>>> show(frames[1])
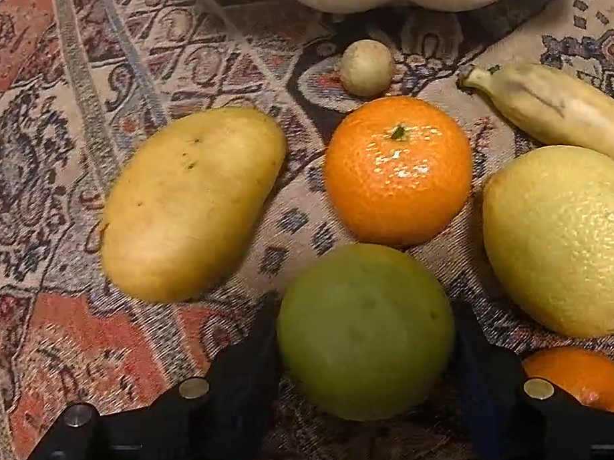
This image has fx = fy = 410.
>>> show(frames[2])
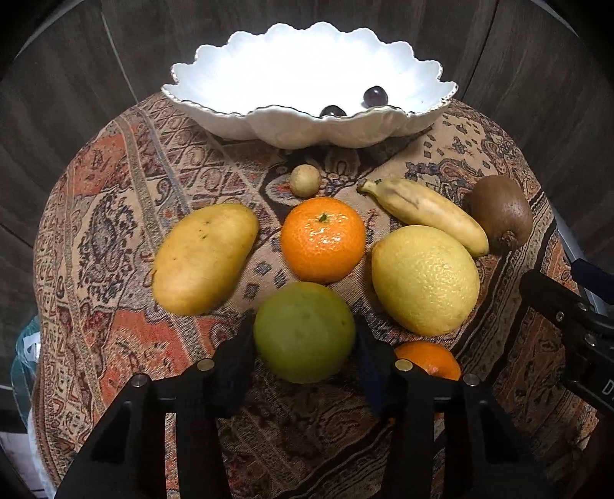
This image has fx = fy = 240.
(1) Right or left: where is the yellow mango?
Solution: left
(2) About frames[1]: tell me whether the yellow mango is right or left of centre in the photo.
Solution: left
